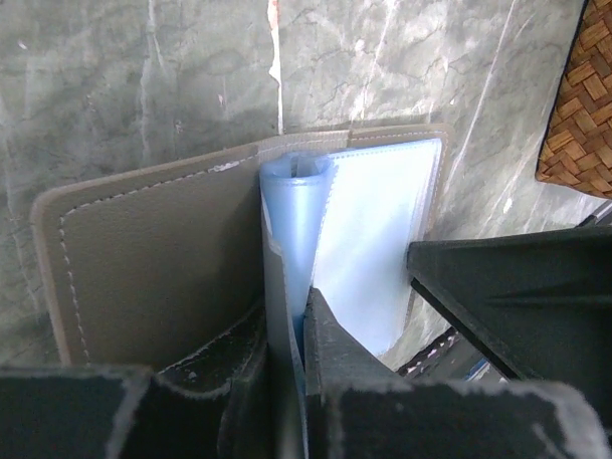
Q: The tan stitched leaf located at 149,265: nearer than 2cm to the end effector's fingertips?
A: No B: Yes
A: A: No
